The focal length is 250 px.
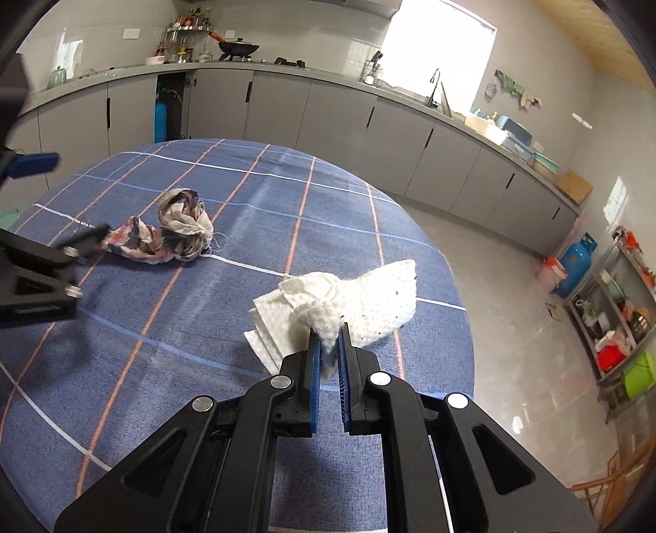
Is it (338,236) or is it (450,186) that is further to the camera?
(450,186)

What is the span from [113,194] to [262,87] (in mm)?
1528

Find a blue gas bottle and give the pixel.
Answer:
(577,262)

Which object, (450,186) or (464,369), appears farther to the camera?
(450,186)

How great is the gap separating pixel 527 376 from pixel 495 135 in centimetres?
170.2

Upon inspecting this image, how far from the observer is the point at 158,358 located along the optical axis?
0.129 m

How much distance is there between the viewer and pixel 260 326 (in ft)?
0.420

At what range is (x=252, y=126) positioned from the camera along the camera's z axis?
1.495m

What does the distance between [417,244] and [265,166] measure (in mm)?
250

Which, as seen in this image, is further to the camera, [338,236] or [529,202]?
[529,202]

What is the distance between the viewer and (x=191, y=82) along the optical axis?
1216 millimetres

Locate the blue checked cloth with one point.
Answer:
(205, 320)

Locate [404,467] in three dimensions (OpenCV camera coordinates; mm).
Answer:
(18, 44, 41)

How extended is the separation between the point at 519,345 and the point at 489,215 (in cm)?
121.5

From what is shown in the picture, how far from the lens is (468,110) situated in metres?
1.733

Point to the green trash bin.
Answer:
[8, 216]

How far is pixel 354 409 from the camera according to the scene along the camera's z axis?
0.067m

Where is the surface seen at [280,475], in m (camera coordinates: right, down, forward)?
(-0.023, 0.106, 0.096)

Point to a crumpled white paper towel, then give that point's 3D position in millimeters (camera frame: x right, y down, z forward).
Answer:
(349, 299), at (13, 16, 131)

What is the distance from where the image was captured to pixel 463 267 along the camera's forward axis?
4.958ft

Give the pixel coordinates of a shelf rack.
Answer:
[622, 307]

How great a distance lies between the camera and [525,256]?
6.614 feet
